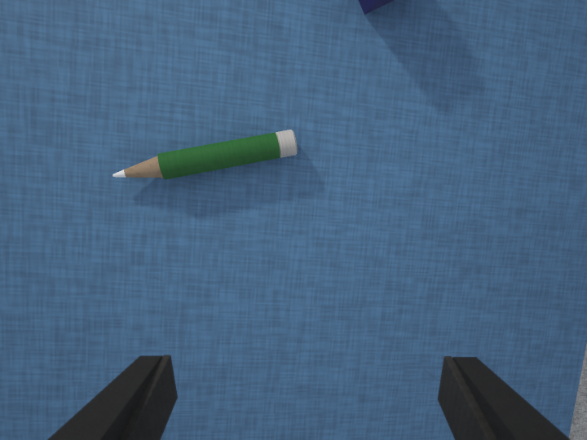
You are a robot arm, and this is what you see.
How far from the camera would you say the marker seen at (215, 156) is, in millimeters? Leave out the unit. 246
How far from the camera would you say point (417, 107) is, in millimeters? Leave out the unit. 282
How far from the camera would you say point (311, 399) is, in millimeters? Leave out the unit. 301
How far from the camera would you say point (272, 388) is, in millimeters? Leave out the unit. 294
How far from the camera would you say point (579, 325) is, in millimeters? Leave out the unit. 333
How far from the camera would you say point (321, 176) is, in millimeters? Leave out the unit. 278
